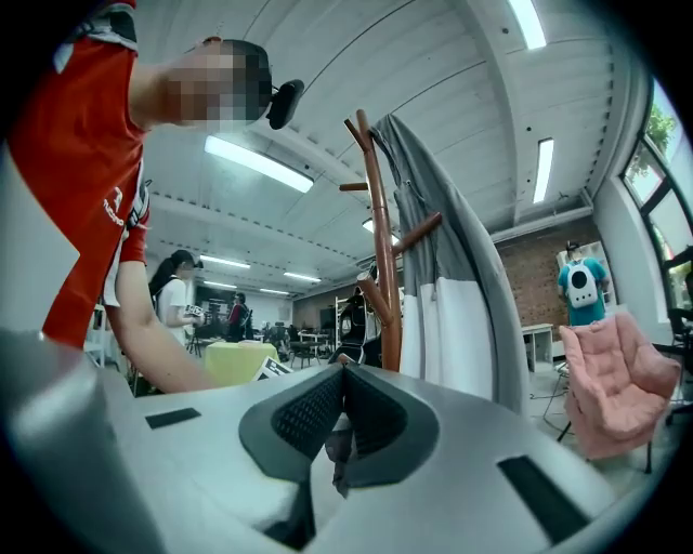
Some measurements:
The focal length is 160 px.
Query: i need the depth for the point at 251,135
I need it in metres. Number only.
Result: 1.264
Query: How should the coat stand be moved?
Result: Grip the main upright and keep it vertical.
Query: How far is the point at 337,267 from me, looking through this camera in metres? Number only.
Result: 4.507
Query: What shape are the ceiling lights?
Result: They are long, narrow rectangles.
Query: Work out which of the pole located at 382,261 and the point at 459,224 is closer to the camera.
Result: point at 459,224
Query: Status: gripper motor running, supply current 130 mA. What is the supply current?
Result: The supply current is 130 mA.
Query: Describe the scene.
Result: This is a wide, fisheye view of a bright indoor room with a pale ceiling and strip lights. A person in a red and white top leans in on the left, near a wooden coat stand and a grey and white cloth. Other people, furniture and a brick wall are visible further back.
